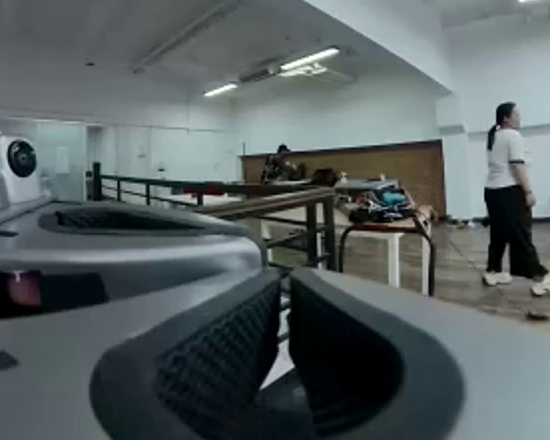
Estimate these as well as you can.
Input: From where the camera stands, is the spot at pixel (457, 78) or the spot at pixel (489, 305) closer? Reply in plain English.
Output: Looks like the spot at pixel (489, 305).
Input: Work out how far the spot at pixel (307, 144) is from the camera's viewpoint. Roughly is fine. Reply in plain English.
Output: Estimated at 6.3m.
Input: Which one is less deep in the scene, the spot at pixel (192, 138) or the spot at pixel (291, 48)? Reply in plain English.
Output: That would be the spot at pixel (291, 48).
